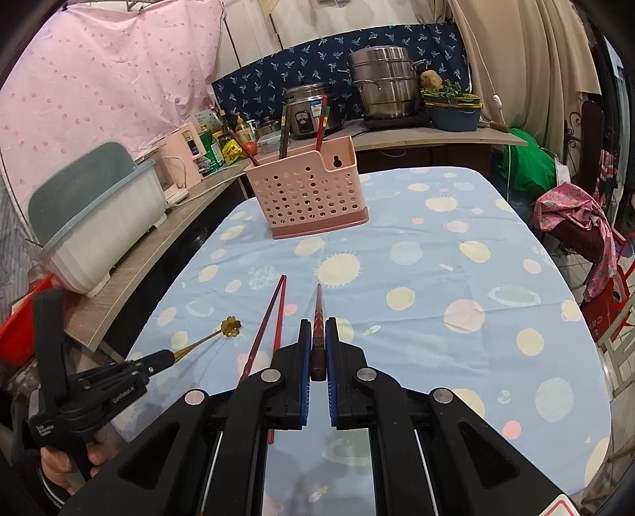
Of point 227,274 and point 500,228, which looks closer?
point 500,228

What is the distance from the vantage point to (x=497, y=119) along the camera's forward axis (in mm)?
797

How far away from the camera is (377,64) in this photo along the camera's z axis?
678 mm

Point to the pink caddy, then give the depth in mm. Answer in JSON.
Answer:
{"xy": [305, 190], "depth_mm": 390}

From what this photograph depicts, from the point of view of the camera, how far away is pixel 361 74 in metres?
0.741

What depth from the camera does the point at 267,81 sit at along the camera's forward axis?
106.3 cm

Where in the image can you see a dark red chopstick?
[318, 305]

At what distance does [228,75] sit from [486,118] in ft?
4.715

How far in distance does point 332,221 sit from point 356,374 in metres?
0.370

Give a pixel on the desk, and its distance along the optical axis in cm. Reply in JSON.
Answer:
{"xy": [436, 278], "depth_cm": 28.0}

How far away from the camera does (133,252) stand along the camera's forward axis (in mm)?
492

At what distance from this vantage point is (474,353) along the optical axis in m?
0.194

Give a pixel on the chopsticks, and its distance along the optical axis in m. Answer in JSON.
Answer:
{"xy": [322, 123], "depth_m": 0.367}

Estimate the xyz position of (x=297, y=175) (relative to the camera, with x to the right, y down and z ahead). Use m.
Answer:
(-0.034, -0.145, 0.372)

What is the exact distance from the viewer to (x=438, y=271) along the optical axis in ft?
0.936

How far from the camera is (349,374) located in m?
0.075

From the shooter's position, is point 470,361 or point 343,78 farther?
point 343,78

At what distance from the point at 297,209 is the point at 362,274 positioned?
0.560ft

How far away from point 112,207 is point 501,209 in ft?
2.662

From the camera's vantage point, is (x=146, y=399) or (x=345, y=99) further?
(x=345, y=99)

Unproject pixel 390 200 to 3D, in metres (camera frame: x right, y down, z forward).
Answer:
(0.140, -0.130, 0.457)
